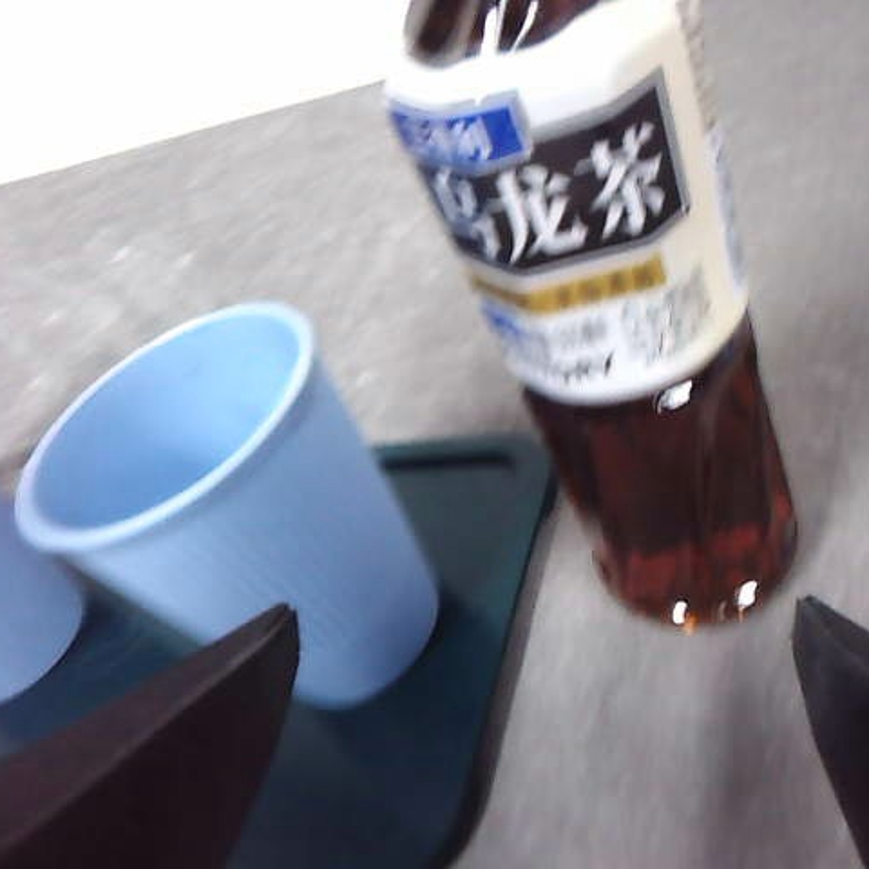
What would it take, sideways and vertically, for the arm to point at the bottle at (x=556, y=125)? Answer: 0.1 centimetres right; 7.0 centimetres up.
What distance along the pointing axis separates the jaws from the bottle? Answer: 5.4 centimetres.
